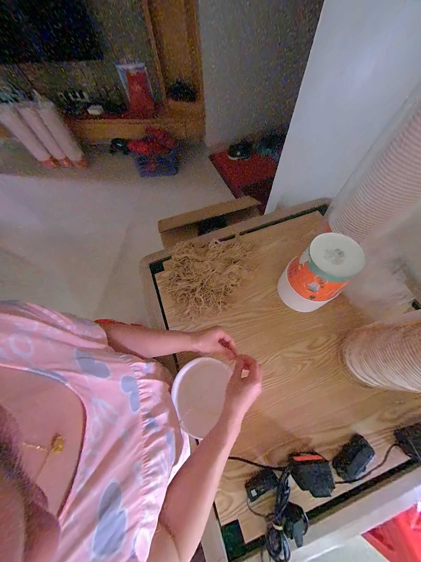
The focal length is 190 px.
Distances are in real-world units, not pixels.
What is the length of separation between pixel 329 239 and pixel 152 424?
0.558 m

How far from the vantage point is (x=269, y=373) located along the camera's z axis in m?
0.572

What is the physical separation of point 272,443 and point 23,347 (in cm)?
58.3

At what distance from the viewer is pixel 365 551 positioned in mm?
989

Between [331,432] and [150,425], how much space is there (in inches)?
19.39

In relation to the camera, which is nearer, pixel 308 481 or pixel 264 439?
pixel 308 481

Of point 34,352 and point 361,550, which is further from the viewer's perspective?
point 361,550

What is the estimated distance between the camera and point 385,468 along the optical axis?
462mm

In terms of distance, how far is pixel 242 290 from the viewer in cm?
67.4

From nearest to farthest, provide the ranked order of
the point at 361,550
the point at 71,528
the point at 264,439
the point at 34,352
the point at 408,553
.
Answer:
1. the point at 71,528
2. the point at 34,352
3. the point at 264,439
4. the point at 408,553
5. the point at 361,550

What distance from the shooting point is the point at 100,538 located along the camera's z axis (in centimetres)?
18.2

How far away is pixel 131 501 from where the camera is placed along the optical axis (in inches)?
8.58

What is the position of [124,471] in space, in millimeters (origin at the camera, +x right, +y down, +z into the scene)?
(-106, 235, 233)

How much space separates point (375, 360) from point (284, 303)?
0.275 metres

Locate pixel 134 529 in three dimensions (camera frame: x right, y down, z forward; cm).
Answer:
(-8.5, 27.9, 21.2)

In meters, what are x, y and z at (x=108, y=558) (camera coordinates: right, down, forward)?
(-0.098, 0.266, 0.181)

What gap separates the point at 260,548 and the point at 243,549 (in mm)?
40

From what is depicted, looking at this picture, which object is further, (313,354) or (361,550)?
(361,550)

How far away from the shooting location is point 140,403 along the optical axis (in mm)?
311

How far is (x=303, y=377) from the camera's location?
1.844 ft

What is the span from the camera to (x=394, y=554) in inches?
22.26

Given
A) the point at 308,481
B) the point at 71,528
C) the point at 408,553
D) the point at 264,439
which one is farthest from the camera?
the point at 408,553

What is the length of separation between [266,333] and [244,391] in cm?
26.4
